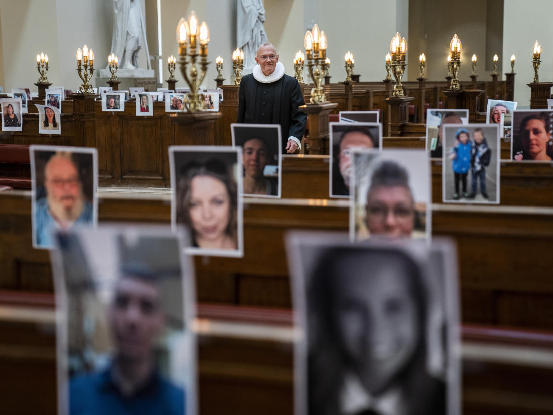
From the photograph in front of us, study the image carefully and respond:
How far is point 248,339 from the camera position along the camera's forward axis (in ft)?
4.94

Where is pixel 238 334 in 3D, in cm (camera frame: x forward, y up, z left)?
(151, -28, 8)

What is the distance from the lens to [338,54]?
68.3 ft

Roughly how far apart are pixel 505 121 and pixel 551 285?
6.12 metres

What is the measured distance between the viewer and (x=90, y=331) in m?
1.32

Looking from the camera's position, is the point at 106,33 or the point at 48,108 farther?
the point at 106,33

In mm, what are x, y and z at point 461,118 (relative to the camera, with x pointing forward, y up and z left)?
(4914, 633, -1314)

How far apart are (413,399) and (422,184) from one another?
3.25ft

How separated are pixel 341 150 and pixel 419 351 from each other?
228 cm

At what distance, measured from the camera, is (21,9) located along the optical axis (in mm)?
14687

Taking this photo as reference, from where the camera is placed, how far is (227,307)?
228 cm

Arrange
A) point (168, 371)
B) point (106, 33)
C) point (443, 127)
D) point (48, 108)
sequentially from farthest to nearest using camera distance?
point (106, 33) → point (48, 108) → point (443, 127) → point (168, 371)

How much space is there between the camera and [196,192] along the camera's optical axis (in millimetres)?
2353

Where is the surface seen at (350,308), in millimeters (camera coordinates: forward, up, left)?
(1227, -180, -133)

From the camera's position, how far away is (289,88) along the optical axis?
528 centimetres

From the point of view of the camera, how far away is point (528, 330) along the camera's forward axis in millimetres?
2082

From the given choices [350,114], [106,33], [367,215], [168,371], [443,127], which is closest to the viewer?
[168,371]

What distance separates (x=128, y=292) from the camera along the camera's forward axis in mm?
1288

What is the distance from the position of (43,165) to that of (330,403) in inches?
66.8

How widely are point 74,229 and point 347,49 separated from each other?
65.7ft

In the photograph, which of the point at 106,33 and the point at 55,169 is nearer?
the point at 55,169

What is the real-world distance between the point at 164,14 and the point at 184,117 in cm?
1473

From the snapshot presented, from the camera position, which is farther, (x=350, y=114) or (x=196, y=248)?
(x=350, y=114)
